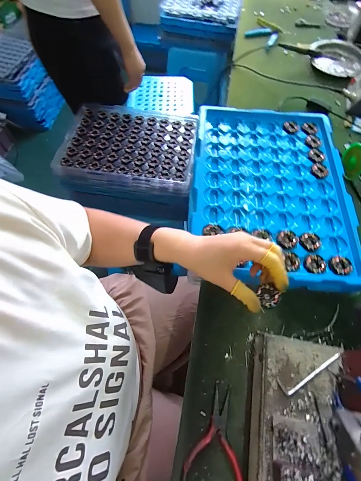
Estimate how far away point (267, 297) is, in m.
0.301
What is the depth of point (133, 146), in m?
0.697
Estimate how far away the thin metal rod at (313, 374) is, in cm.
31.0
